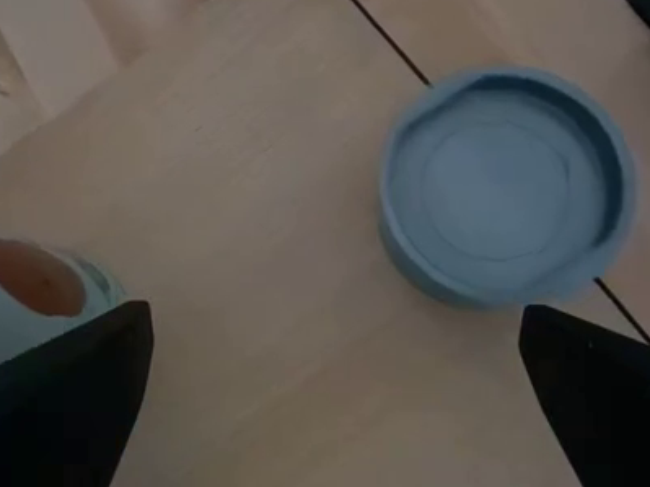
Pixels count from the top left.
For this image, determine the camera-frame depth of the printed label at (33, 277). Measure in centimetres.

12.2 centimetres

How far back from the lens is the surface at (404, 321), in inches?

7.0 inches

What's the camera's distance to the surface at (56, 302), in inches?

5.0 inches

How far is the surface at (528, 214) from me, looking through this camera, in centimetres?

14.8 centimetres

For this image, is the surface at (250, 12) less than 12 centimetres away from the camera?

No

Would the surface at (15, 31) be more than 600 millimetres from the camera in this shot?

No

